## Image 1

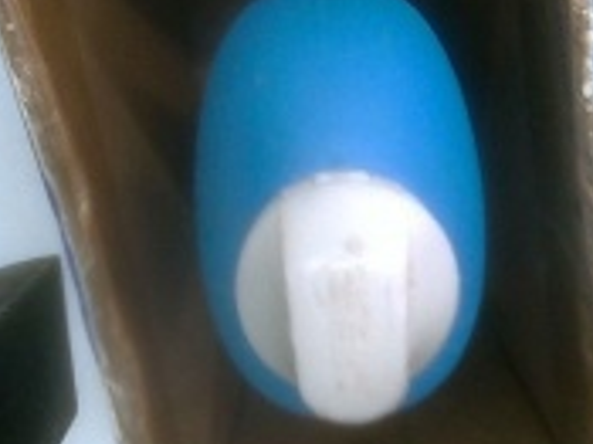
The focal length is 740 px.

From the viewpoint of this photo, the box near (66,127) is 138 millimeters away.
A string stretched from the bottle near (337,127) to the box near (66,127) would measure 52 millimeters.
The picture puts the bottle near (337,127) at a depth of 123 millimeters.
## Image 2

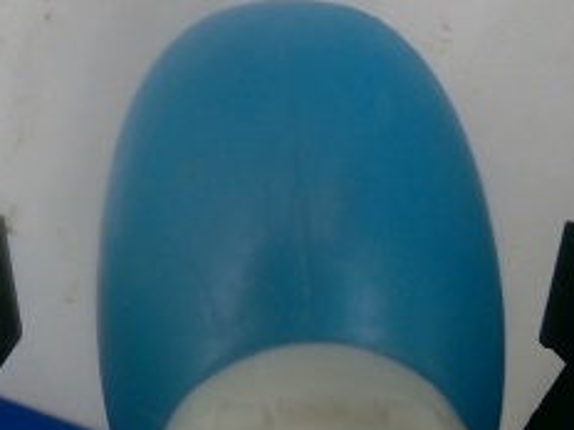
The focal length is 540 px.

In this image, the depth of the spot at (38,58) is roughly 202 millimeters.
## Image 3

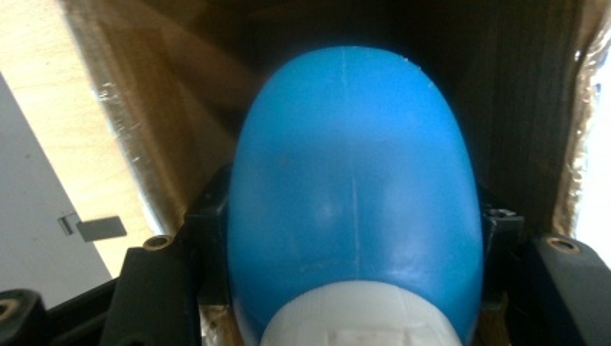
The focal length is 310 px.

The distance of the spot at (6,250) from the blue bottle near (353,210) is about 1496 millimeters.
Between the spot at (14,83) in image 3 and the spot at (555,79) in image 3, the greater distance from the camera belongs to the spot at (14,83) in image 3.
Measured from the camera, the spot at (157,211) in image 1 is 188 millimeters away.
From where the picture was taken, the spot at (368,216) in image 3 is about 67 millimeters away.
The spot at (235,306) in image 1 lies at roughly 117 millimeters from the camera.
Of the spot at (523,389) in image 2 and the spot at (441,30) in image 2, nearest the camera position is the spot at (441,30) in image 2.
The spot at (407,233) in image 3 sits 67 millimeters from the camera.
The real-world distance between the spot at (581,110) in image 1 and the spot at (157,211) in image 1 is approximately 104 millimeters.
